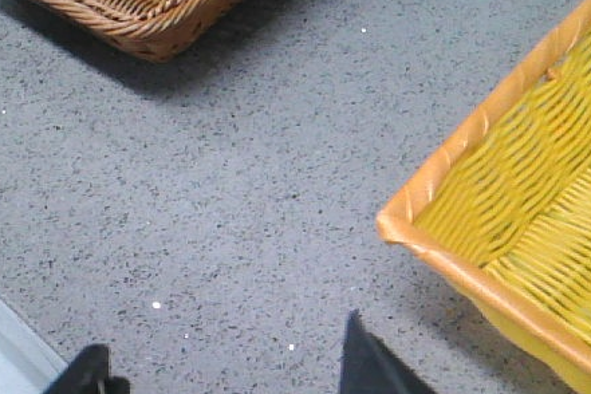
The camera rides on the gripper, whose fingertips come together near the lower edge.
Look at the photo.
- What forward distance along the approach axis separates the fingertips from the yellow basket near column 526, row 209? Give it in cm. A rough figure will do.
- roughly 21 cm
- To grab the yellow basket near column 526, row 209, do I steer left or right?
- right
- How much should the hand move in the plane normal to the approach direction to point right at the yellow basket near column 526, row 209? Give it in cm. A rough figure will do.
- 15 cm right, then 5 cm down
